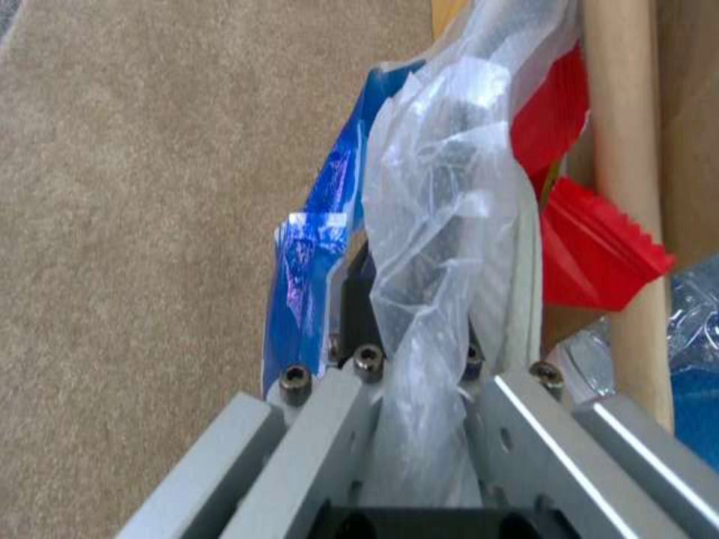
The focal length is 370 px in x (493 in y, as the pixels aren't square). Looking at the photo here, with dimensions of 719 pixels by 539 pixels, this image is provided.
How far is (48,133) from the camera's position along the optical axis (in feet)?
1.323

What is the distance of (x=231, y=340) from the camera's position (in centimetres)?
37.6

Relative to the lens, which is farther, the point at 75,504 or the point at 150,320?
the point at 150,320

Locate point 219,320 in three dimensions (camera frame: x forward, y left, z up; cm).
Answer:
(38.0, 14.5, -3.9)

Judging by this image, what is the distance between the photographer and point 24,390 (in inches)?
12.79

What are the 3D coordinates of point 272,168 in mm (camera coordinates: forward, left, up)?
(449, 106, 94)

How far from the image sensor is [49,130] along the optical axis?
0.405m

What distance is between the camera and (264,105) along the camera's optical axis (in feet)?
1.562

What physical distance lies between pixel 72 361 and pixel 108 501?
104 mm

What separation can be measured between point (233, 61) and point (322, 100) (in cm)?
12.4

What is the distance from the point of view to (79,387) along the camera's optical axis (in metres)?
0.334

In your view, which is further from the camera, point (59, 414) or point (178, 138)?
point (178, 138)

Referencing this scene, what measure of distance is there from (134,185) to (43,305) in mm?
124

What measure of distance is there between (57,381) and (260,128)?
0.954ft

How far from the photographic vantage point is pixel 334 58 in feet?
1.730

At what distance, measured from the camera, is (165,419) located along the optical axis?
1.120 ft

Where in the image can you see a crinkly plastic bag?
(435, 225)

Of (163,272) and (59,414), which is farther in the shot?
(163,272)
